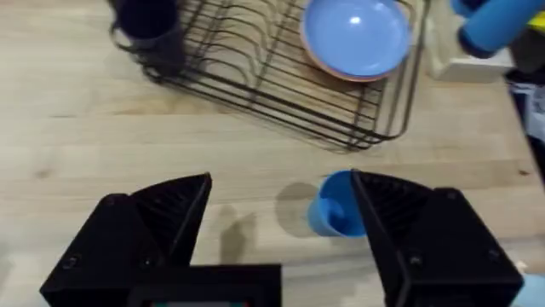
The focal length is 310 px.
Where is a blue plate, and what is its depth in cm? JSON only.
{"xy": [356, 33], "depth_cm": 51.9}
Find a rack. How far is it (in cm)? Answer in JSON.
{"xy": [249, 68], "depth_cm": 50.7}
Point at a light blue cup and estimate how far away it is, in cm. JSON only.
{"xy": [335, 208], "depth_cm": 43.3}
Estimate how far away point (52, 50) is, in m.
0.477
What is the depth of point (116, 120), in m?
0.450
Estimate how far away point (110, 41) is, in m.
0.496
